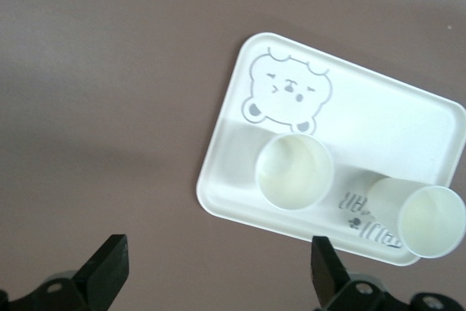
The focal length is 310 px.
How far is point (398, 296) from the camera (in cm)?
41.7
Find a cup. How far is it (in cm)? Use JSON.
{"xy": [426, 215], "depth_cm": 35.9}
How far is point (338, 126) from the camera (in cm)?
38.3
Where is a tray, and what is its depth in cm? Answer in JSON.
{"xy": [384, 127], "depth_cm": 39.0}
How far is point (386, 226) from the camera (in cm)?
34.8
